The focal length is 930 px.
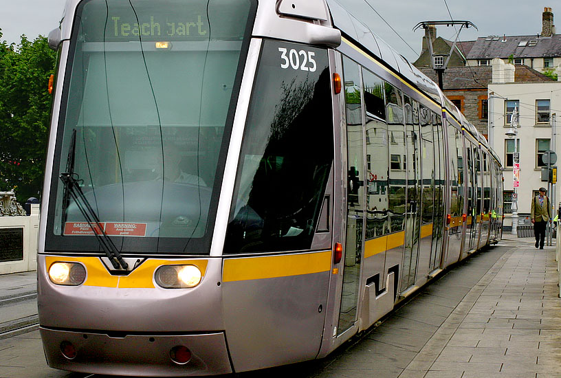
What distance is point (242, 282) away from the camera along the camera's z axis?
6.39 m

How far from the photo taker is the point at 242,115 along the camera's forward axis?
21.6ft

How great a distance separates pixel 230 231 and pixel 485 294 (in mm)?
9218

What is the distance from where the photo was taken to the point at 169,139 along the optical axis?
260 inches

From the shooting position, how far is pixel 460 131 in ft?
60.7

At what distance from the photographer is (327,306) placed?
7.27m

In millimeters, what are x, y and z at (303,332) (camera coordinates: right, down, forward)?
(172, 1075, 6959)

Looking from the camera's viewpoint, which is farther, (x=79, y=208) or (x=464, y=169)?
(x=464, y=169)

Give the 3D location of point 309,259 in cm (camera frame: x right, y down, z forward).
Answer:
(22, 53, 698)

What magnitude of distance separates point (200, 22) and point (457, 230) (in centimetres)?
1172

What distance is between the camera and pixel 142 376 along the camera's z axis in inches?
270

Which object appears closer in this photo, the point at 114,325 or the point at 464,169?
the point at 114,325

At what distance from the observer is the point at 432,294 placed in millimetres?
14886

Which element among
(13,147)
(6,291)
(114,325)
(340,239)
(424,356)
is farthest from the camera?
(13,147)

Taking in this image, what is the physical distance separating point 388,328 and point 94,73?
17.8 feet

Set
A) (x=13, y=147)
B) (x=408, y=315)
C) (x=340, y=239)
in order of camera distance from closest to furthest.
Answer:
(x=340, y=239)
(x=408, y=315)
(x=13, y=147)

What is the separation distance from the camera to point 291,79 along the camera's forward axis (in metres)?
6.98

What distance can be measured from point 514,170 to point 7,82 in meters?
29.9

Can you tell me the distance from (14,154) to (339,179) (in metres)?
49.8

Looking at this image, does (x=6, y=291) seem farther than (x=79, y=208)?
Yes

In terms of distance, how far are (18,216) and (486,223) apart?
13336 millimetres

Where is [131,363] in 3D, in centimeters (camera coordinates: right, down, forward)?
(-102, 120, 639)

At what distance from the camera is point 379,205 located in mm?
9111
